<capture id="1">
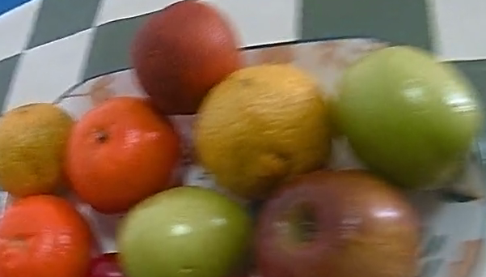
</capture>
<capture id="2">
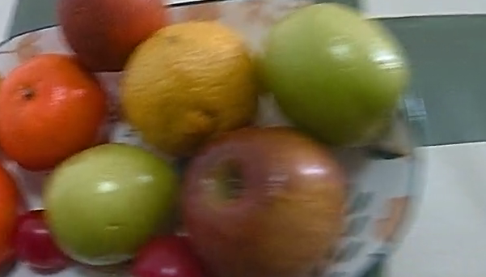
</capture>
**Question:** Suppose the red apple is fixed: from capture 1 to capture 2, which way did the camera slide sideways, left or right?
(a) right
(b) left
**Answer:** (a) right

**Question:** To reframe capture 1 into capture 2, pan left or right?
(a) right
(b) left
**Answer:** (a) right

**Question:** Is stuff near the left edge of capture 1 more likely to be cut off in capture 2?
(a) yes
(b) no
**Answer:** (a) yes

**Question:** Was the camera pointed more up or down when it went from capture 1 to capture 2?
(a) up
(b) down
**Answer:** (b) down

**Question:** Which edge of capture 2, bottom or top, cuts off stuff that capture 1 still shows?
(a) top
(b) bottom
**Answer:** (a) top

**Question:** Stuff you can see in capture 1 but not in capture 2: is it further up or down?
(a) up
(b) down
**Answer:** (a) up

